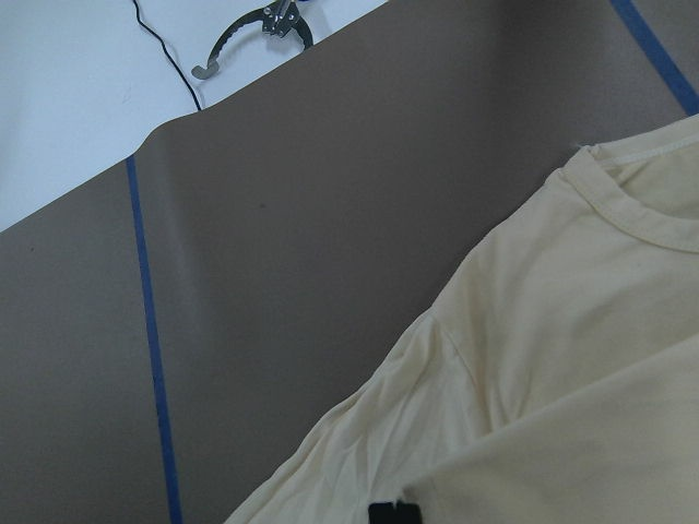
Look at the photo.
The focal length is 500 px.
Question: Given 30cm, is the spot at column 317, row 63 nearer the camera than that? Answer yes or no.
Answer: no

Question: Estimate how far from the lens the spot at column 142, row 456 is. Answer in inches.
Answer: Around 15in.

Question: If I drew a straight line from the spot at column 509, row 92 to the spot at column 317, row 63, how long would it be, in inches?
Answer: ~6in

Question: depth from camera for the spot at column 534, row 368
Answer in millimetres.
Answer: About 283mm from the camera.

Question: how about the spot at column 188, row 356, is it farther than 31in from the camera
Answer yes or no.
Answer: no

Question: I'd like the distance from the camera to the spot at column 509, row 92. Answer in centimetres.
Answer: About 33cm from the camera.

